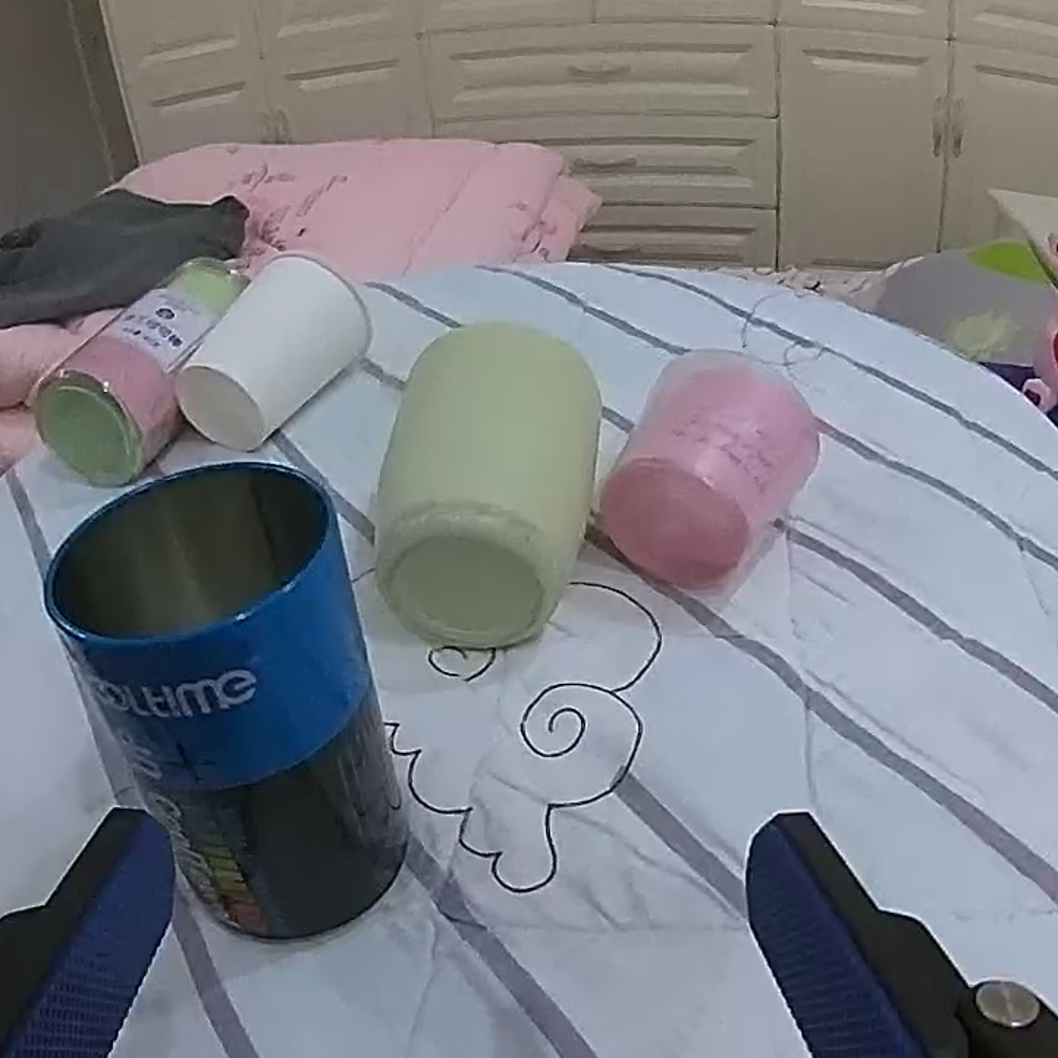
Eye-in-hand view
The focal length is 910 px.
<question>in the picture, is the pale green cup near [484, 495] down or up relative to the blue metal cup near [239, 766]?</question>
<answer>up</answer>
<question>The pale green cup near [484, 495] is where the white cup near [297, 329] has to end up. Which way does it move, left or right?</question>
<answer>right</answer>
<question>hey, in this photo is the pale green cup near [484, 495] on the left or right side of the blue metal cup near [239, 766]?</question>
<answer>right</answer>
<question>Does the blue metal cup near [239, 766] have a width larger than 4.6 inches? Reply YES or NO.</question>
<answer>NO</answer>
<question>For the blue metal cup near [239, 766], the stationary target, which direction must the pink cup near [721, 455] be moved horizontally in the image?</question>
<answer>left</answer>
